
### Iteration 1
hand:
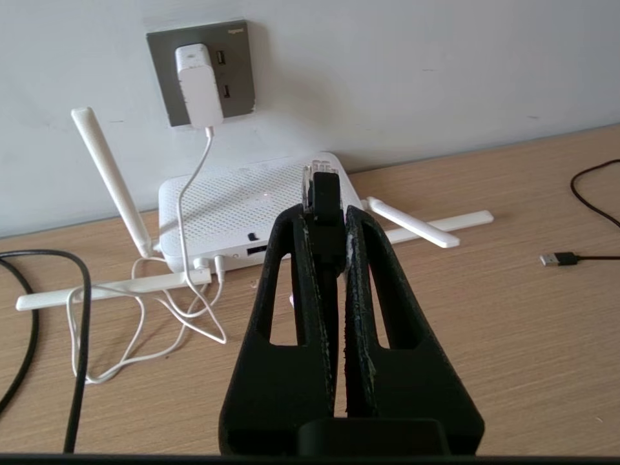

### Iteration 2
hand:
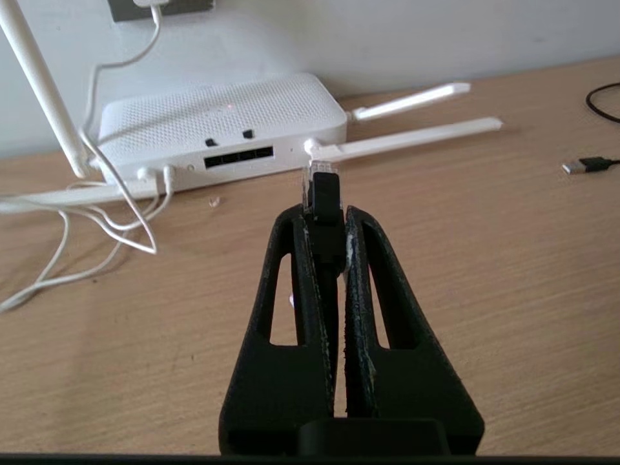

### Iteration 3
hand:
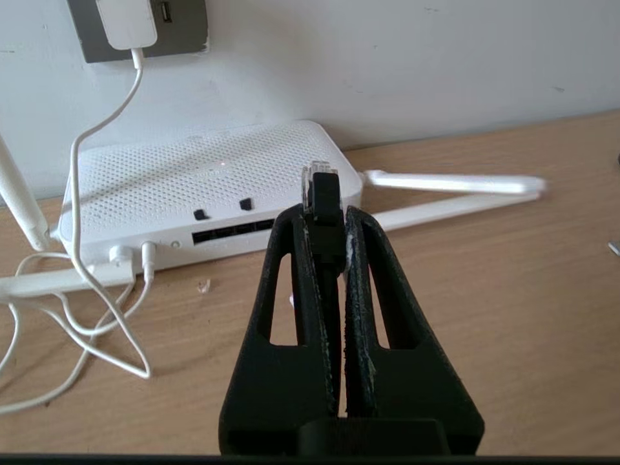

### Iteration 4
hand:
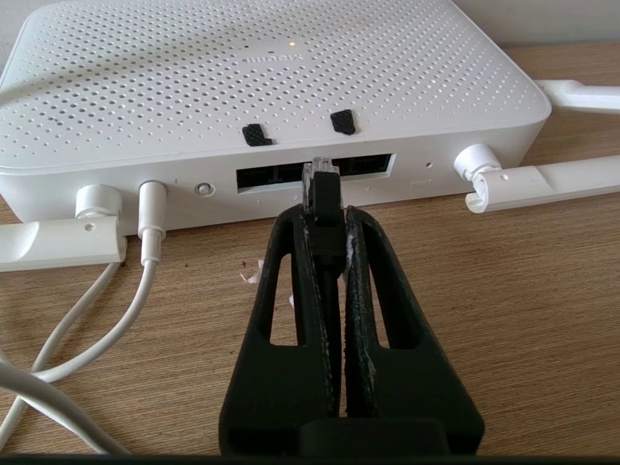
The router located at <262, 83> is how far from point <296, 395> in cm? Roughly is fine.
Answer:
Approximately 12 cm
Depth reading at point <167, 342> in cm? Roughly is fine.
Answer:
Approximately 12 cm
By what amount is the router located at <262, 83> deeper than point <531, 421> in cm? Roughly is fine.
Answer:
Approximately 4 cm
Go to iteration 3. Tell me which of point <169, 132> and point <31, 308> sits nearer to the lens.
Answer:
Point <31, 308>
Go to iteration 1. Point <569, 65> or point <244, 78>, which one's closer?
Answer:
Point <244, 78>
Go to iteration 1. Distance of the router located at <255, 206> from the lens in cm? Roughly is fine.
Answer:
Approximately 42 cm
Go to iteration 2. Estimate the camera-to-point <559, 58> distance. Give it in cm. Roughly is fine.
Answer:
Approximately 49 cm
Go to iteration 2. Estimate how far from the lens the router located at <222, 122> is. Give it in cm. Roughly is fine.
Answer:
Approximately 34 cm
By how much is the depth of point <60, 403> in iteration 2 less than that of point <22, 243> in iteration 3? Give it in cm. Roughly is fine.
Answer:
10 cm
